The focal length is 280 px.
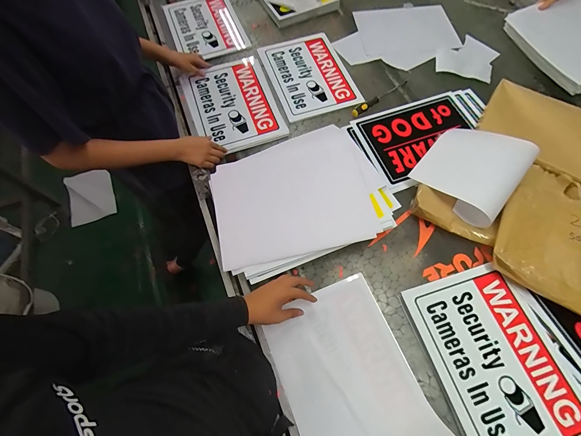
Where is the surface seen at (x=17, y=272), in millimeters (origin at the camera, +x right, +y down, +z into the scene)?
(-1477, 293, 1526)

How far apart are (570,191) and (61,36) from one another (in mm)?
1193

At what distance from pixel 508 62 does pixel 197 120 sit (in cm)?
106.6

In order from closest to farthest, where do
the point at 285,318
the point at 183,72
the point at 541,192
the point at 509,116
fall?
the point at 285,318 → the point at 541,192 → the point at 509,116 → the point at 183,72

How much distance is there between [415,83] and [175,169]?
80.9 centimetres

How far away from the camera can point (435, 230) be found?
0.723m

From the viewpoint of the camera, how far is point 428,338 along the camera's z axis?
0.610 meters

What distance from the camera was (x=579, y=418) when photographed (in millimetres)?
538

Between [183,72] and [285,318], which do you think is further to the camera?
[183,72]

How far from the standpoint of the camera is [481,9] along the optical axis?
1.116m

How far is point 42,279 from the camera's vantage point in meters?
1.479

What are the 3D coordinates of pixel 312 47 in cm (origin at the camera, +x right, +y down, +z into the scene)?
(7.7, -61.0, 101.0)

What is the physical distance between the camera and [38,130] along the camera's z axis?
55.8 centimetres

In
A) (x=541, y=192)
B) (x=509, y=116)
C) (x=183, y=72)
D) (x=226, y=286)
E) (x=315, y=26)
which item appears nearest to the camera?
(x=226, y=286)

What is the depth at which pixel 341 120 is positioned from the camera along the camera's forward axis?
34.46 inches

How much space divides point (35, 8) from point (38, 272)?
1.591m

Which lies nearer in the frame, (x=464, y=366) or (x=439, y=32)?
(x=464, y=366)

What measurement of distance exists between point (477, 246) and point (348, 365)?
43.1 centimetres

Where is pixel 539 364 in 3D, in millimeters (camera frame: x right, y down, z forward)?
(510, 300, 577)

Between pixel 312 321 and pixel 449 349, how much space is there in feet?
0.964

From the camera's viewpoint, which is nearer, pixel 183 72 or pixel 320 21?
pixel 183 72

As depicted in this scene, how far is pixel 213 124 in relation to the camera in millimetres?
868

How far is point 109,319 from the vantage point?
1.315 feet
